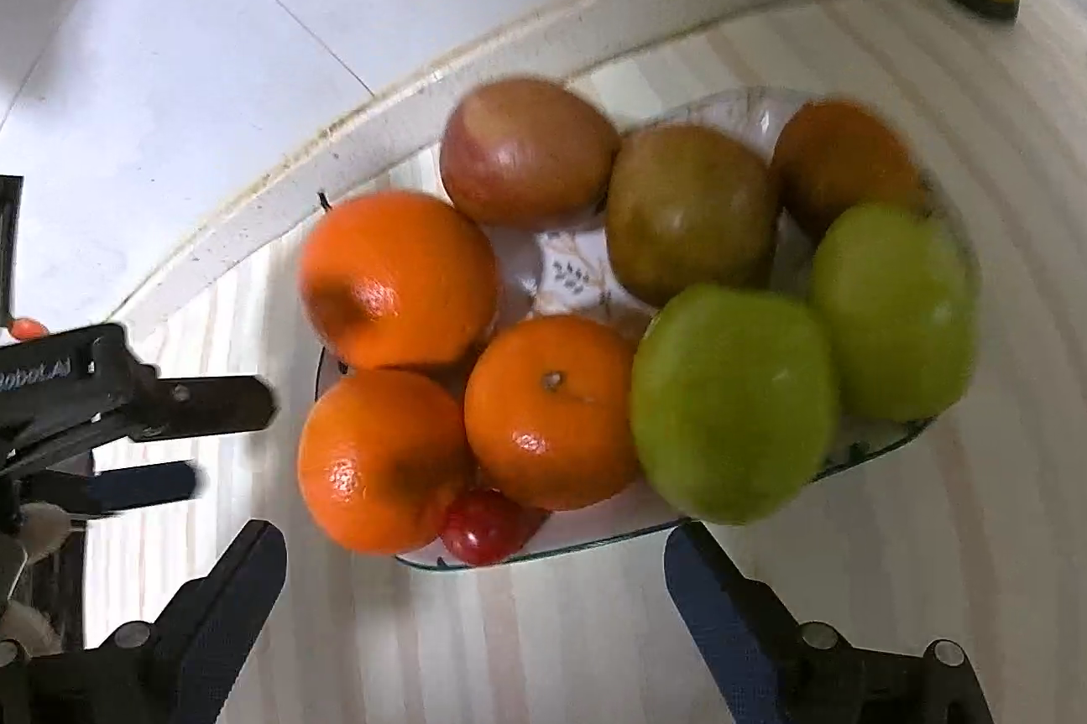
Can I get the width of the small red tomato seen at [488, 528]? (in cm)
2.8
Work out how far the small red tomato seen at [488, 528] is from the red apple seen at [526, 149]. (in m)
0.125
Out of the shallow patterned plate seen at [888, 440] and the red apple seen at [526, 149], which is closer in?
shallow patterned plate
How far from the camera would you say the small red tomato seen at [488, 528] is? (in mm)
161
